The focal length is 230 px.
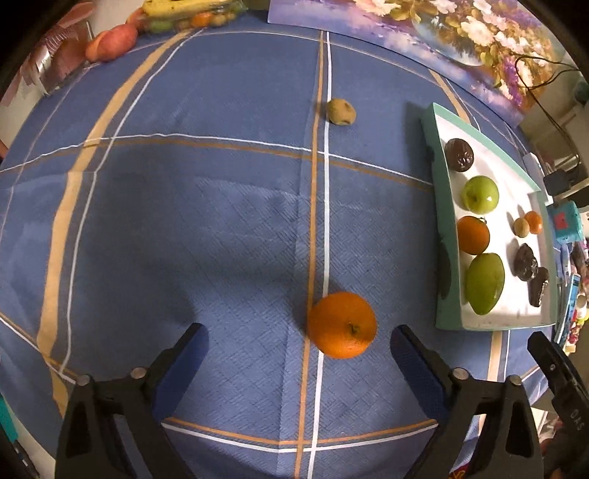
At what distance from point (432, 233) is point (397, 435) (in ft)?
0.551

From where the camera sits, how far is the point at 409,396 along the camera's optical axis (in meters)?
0.134

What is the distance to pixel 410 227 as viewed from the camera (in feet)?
0.528

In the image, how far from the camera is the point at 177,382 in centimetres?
7.1

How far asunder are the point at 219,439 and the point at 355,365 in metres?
0.105

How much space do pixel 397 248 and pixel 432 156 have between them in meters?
0.107

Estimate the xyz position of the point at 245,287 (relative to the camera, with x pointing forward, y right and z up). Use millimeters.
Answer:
(133, -32, -17)

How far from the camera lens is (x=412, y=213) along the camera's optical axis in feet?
0.538

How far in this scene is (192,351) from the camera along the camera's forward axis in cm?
8.9

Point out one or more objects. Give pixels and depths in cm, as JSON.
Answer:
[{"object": "round orange", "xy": [341, 325], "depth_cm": 11.0}, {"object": "tabletop", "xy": [205, 206], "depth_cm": 13.8}, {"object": "small knobbly tan fruit", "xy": [341, 111], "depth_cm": 15.3}]

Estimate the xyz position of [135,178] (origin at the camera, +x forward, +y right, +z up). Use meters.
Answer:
(0.133, -0.125, 0.062)

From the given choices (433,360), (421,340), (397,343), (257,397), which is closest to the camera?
(433,360)

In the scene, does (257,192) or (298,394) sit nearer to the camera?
(298,394)

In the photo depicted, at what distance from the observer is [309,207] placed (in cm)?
15.0

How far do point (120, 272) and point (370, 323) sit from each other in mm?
164

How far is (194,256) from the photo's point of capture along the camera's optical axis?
0.131 meters

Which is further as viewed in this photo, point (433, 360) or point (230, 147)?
point (230, 147)

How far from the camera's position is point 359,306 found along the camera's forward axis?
11.8cm
